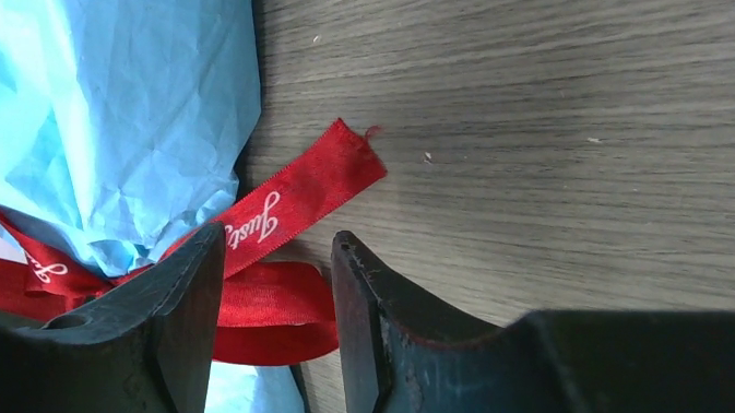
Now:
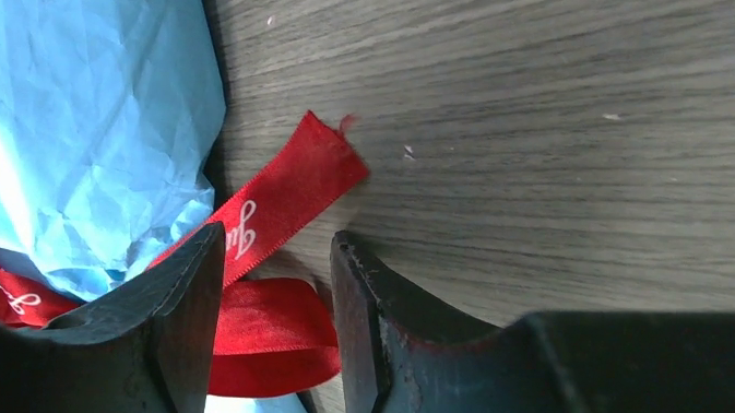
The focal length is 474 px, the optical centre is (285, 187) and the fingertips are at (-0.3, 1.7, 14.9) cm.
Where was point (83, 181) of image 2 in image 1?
[143, 163]
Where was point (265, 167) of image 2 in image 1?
[291, 164]
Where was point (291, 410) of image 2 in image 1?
[286, 384]
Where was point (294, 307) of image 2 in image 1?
[299, 287]
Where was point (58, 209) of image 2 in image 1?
[118, 185]
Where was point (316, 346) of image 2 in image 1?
[317, 321]
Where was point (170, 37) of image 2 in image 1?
[232, 46]
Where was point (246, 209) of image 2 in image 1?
[270, 199]
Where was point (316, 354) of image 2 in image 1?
[317, 328]
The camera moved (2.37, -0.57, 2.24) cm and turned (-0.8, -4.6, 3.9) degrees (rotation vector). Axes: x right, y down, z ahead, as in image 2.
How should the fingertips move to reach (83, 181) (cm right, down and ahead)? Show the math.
In image 1: (143, 163)
Lens distortion: small
With the camera's turn undone = (143, 163) rotated by (0.8, 4.6, -3.9) degrees = (182, 165)
Parallax in x = 182 - 83 = 99 px
Pixels from centre = 182 - 285 = -103 px
Depth = (focal length · move right - pixels from centre · move ahead) / parallax = (474 · 2.37 - (-103) · 2.24) / 99 = (1123.38 - (-230.72)) / 99 = 1354.1 / 99 = 13.7 cm
Right of the camera = (x - centre x) · depth / focal length = (83 - 285) · 13.7 / 474 = -5.8 cm
Down from the camera = (y - centre y) · depth / focal length = (181 - 187) · 13.7 / 474 = -0.2 cm
Offset = (right, down, depth) - fingertips = (-5.8, -0.2, 13.7) - (-0.3, 1.7, 14.9) = (-5.5, -1.9, -1.2) cm
Between the fingers? no
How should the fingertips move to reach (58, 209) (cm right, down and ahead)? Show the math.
In image 1: (118, 185)
Lens distortion: small
With the camera's turn undone = (118, 185) rotated by (0.8, 4.6, -3.9) degrees = (160, 188)
Parallax in x = 160 - 58 = 102 px
Pixels from centre = 160 - 285 = -125 px
Depth = (focal length · move right - pixels from centre · move ahead) / parallax = (474 · 2.37 - (-125) · 2.24) / 102 = (1123.38 - (-280)) / 102 = 1403.38 / 102 = 13.8 cm
Right of the camera = (x - centre x) · depth / focal length = (58 - 285) · 13.8 / 474 = -6.6 cm
Down from the camera = (y - centre y) · depth / focal length = (209 - 187) · 13.8 / 474 = 0.6 cm
Offset = (right, down, depth) - fingertips = (-6.6, 0.6, 13.8) - (-0.3, 1.7, 14.9) = (-6.3, -1.1, -1.1) cm
Between the fingers? no
